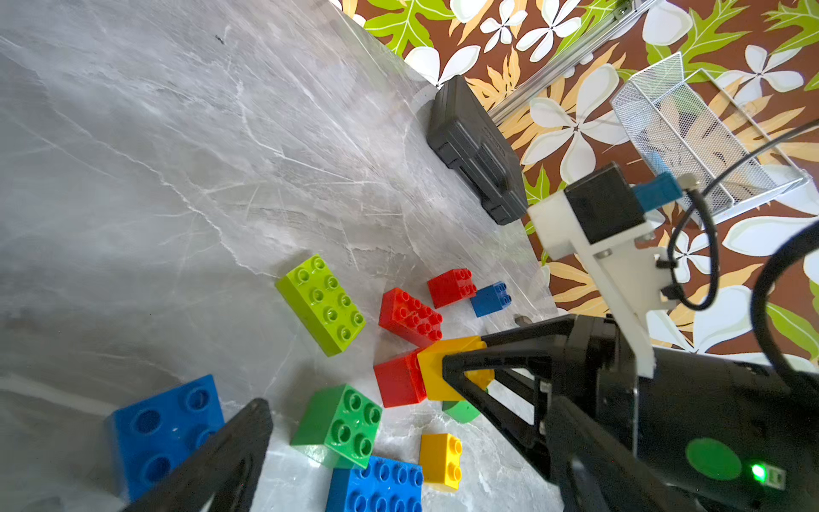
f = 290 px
Prompt: For the gripper to distance itself from the yellow brick at x=442, y=449, does it need to move left or right?
Response: left

Prompt: In the picture, would the yellow brick at x=442, y=449 be moved right or left to get to the lime brick at x=314, y=294?
Response: left

Prompt: Would the fingertips go beyond being level with the lime brick at x=314, y=294 if the gripper moved 22 centimeters the way it points? True or false?
Response: true

Prompt: In the photo, compared with the lime brick at x=314, y=294, is the yellow brick at x=442, y=449 down or up?
Response: down

